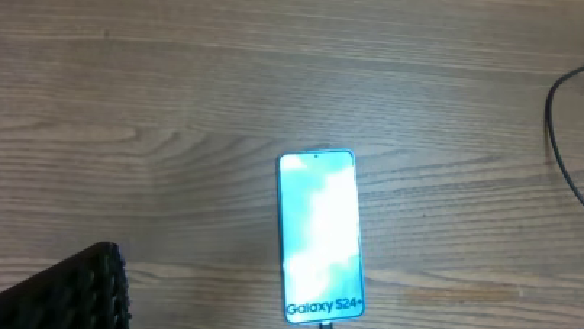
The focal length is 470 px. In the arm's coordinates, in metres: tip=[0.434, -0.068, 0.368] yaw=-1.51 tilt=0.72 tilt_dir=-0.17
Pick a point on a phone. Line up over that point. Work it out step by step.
Phone: at (316, 173)
Going straight down, the gripper lands at: (277, 227)
Error right in the picture ~ 0.035 m
Error up in the picture ~ 0.052 m
Picture right, in the arm's axes = (cos(yaw), sin(yaw)) = (cos(-1.51), sin(-1.51)) = (0.061, -0.998)
Picture up, in the arm's axes = (-sin(yaw), cos(yaw)) = (0.998, 0.061)
Move = error right * picture right + error up * picture up = 0.035 * (0.061, -0.998) + 0.052 * (0.998, 0.061) = (0.054, -0.032) m
Goal = tip + move = (0.434, -0.068) + (0.054, -0.032) = (0.488, -0.100) m
Length of the move = sqrt(0.054**2 + (-0.032)**2) = 0.063 m
Lined up to begin with (within 0.02 m)? 0.063 >= 0.02, so no
